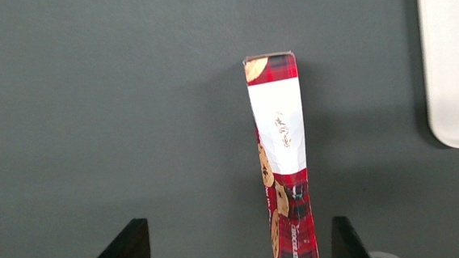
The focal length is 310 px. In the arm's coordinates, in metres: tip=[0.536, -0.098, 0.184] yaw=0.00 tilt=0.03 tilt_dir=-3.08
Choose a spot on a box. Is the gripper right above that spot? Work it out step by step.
Box: pixel (280, 163)
Going straight down, the gripper lands at: (253, 140)
Gap right in the image ≈ 0.026 m
Gap up in the image ≈ 0.003 m
Image right, in the arm's axes = (cos(yaw), sin(yaw)) = (cos(0.00), sin(0.00)) = (1.000, 0.000)
Image up, in the arm's axes = (-sin(yaw), cos(yaw)) = (0.000, 1.000)
Move = gap right * image right + gap up * image up = 0.026 * (1.000, 0.000) + 0.003 * (0.000, 1.000) = (0.026, 0.003) m
New position = tip + move = (0.536, -0.098) + (0.026, 0.003) = (0.562, -0.095) m
Distance to move = sqrt(0.026^2 + 0.003^2) = 0.026 m
Lined up (within 0.02 m)? 0.026 >= 0.02, so no
